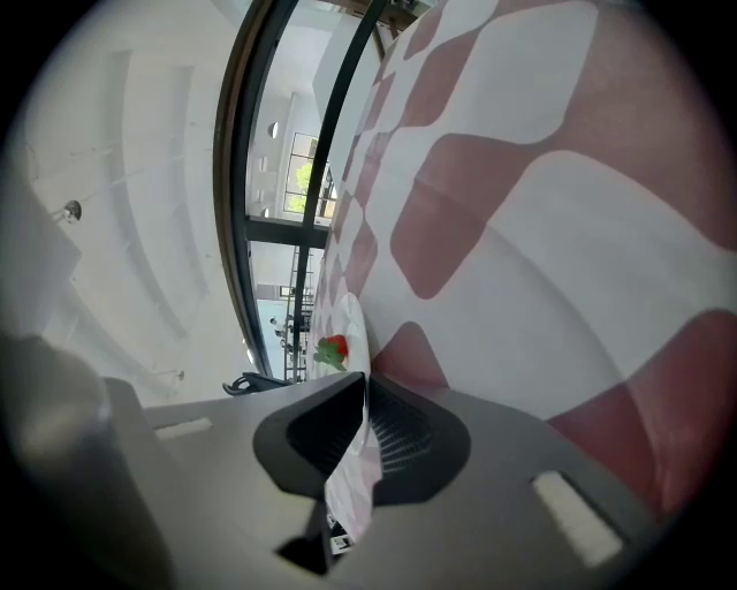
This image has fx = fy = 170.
what is the distance from camera to the food seen at (333, 350) minus the distance to the surface at (517, 288) about 4.6 inches
what is the distance from camera to the surface at (350, 264) minus the distance to the plate seen at (347, 325) about 1.7 inches
what is the distance from camera to the surface at (273, 235) minus the distance to the surface at (358, 187) about 8.9 inches
Which is farther away in this picture, the surface at (415, 141) or the surface at (362, 225)? the surface at (362, 225)
Between the plate seen at (347, 325) and the food seen at (333, 350), how far is it? about 1.1 inches
Tell me the distance from the viewpoint to the surface at (478, 399). about 2.4 inches
